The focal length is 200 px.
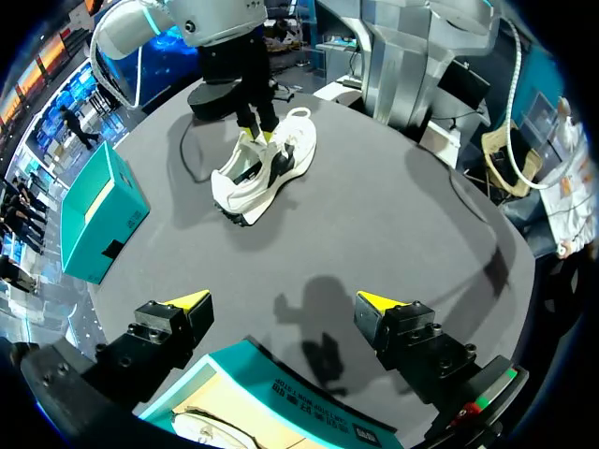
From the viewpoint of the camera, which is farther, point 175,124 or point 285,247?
point 175,124

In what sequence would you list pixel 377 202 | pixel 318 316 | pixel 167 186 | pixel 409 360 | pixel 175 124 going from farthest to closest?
pixel 175 124 > pixel 167 186 > pixel 377 202 > pixel 318 316 > pixel 409 360

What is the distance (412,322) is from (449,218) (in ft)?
1.373

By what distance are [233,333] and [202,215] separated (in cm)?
25.3

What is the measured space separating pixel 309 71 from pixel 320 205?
274.5 cm

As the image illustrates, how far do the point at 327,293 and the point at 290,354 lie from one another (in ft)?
0.411

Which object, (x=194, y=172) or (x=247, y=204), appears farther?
(x=194, y=172)

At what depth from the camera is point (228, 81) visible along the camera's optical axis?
0.171 meters

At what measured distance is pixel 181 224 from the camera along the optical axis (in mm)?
400

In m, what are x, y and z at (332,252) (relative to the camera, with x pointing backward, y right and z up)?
(-0.347, 0.072, -0.052)

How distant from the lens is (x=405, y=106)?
62.9 centimetres

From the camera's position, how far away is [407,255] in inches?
12.86

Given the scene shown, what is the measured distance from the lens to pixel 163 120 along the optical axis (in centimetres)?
62.4

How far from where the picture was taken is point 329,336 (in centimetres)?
28.6

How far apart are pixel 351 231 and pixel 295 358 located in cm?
25.1

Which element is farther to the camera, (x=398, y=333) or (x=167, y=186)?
(x=167, y=186)

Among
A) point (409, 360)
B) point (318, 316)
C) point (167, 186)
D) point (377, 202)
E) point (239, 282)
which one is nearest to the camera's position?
point (409, 360)

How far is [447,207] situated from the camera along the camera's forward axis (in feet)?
1.167

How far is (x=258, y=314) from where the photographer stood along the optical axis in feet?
1.022

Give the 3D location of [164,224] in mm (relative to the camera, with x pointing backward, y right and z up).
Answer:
(-404, -307, -5)

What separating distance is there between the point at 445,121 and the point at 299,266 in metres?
1.172

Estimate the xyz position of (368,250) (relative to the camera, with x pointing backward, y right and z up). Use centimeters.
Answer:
(-34.1, 13.9, -5.0)

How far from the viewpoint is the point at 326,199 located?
0.391 metres
